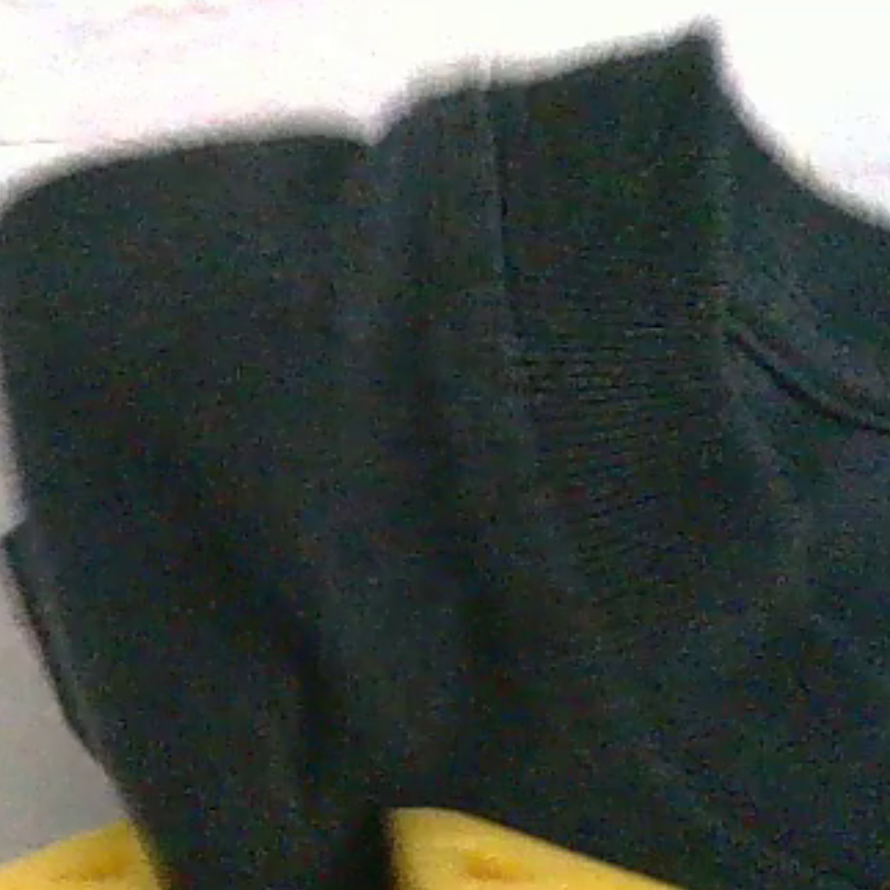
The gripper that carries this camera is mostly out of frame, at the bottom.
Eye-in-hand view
To line up with the t-shirt @ 508,461, the gripper must shift right.
